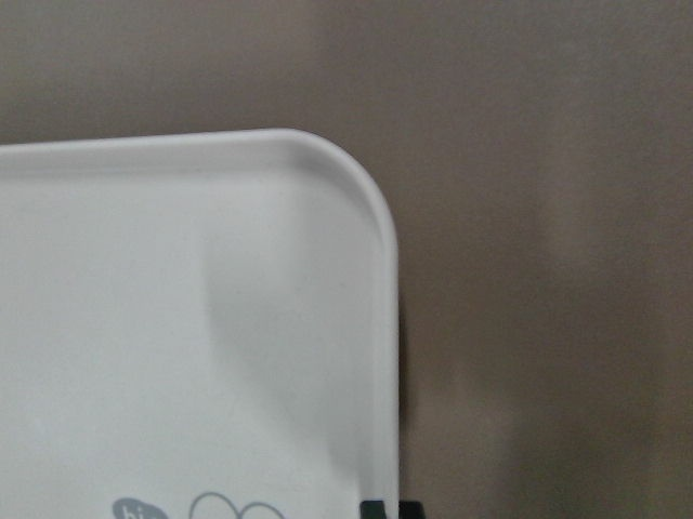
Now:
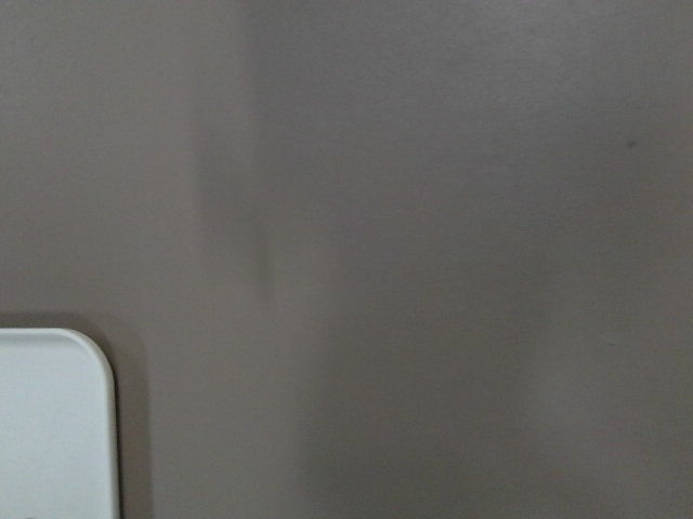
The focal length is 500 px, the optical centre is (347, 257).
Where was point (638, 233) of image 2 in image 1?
out of view
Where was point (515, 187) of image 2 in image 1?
out of view
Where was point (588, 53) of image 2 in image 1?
out of view
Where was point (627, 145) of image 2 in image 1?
out of view
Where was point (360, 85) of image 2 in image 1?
out of view
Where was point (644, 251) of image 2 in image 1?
out of view
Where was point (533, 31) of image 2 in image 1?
out of view
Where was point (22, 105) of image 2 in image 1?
out of view
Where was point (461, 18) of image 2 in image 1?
out of view
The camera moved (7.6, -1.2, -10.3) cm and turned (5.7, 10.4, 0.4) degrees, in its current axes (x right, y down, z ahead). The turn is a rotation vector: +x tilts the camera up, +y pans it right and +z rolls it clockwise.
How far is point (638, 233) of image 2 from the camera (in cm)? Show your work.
Match in image 1: out of view, so can't triangulate
Estimated depth ≈ 23.6 cm
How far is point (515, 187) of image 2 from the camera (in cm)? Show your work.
Match in image 1: out of view, so can't triangulate
Estimated depth ≈ 24.8 cm
